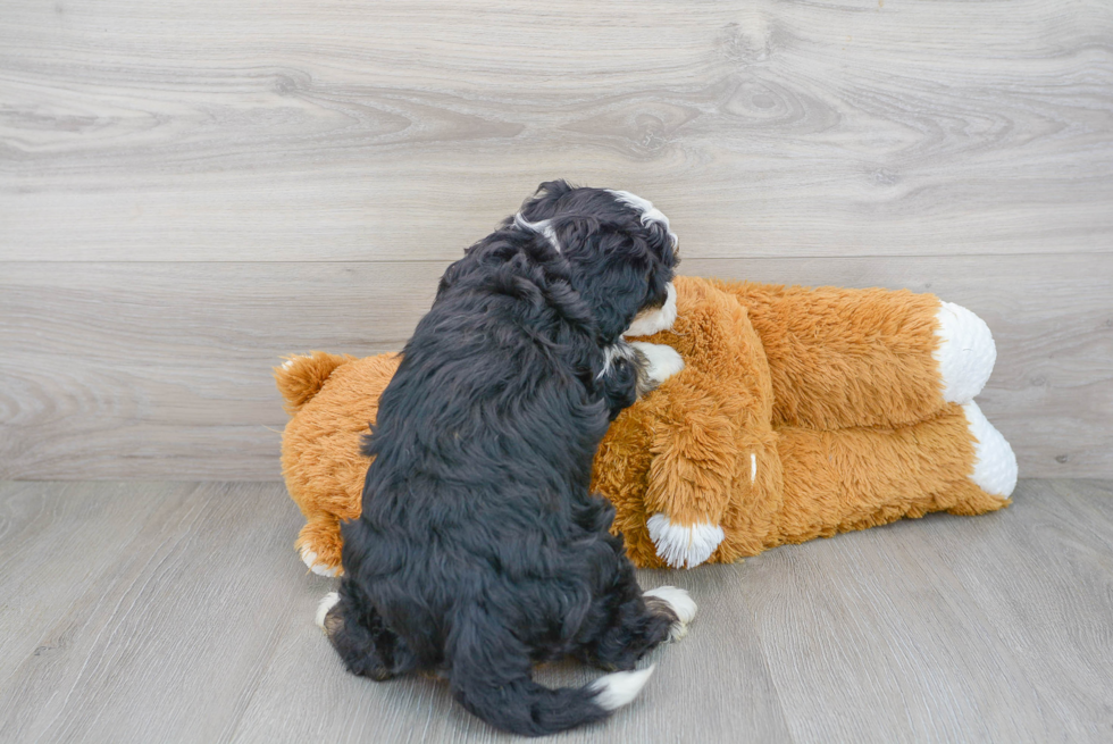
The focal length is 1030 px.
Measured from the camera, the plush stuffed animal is 72.1 centimeters away.
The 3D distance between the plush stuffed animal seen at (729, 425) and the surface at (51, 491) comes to 61.0 centimeters.
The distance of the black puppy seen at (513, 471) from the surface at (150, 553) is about 37.7 centimeters.
